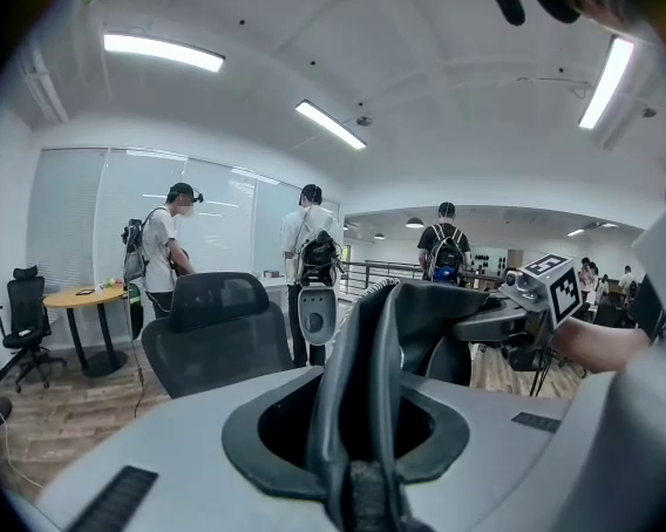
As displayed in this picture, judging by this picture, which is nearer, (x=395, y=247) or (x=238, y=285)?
(x=238, y=285)

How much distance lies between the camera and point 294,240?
1438 mm

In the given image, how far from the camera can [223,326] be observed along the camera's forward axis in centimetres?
55.8

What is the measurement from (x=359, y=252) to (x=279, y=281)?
10.034 ft

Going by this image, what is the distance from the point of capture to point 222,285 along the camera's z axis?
59.0cm

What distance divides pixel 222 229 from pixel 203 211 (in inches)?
14.46

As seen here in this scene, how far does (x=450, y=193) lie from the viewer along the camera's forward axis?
2663mm

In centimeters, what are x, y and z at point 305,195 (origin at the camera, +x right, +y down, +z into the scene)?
(-24.4, -62.5, 150.1)

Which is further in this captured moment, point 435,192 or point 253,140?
point 435,192

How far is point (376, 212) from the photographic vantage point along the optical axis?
3727 millimetres

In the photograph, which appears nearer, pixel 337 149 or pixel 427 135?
pixel 427 135

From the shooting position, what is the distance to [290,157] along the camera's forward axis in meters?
3.059

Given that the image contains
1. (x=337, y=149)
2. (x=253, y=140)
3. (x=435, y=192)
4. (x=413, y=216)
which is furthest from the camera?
(x=413, y=216)

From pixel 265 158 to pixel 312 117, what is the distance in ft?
3.939

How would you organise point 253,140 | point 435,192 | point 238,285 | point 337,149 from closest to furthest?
point 238,285 < point 253,140 < point 435,192 < point 337,149

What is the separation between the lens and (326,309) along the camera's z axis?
1.432 metres

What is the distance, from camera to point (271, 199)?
291.6 centimetres

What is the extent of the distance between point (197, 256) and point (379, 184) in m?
3.600

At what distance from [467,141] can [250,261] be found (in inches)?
170.98

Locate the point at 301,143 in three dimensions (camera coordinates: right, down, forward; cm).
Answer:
(-62.1, -239.0, 307.5)

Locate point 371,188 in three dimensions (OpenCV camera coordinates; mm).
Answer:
(832, -1749, 3727)

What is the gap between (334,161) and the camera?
3842 mm

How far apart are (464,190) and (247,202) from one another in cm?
363.6
